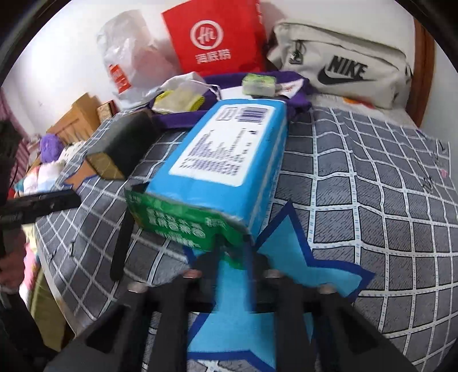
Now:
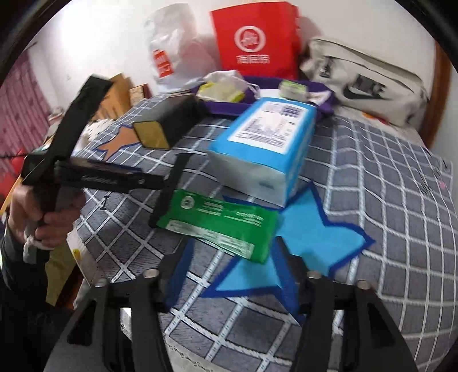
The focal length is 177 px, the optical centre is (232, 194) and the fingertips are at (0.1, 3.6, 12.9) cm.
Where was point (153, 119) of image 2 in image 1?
[101, 150]
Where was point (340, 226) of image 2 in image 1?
[330, 267]
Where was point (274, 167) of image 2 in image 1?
[227, 210]
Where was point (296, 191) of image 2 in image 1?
[270, 221]
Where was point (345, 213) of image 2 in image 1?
[336, 245]
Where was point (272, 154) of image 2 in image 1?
[223, 188]
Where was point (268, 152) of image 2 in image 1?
[217, 187]
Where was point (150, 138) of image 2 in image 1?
[107, 168]
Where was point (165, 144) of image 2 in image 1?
[120, 175]
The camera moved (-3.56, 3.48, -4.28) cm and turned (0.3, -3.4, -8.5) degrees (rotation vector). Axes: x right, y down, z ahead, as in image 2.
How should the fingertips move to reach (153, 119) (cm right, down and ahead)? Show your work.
Match in image 1: (101, 150)
Lens distortion: too large to triangulate
Depth by eye: about 24.9 cm
Right of the camera: about -13.0 cm
Down from the camera: about -12.4 cm
From the fingertips = (right, down, depth) - fingertips = (-13.0, -12.4, 24.9) - (0.1, 3.6, 12.9) = (-13.1, -16.0, 12.0) cm
Is that point where the fingertips would close? no
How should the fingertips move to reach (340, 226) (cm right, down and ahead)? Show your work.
Match in image 1: (330, 267)
Lens distortion: too large to triangulate
Depth by eye: about 15.1 cm
Right of the camera: about 10.8 cm
Down from the camera: about 3.2 cm
From the fingertips = (right, down, depth) - fingertips = (10.8, 3.2, 15.1) - (0.1, 3.6, 12.9) = (10.7, -0.4, 2.2) cm
Is that point where the fingertips would close? no
